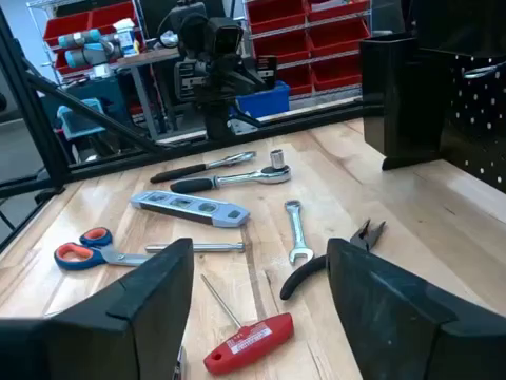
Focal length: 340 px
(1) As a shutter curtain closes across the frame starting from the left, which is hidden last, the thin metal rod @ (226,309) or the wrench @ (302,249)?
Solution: The wrench
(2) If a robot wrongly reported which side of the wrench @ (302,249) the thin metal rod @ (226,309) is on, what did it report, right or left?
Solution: Right
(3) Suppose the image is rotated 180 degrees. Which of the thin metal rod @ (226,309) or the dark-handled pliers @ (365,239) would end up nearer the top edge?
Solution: The thin metal rod
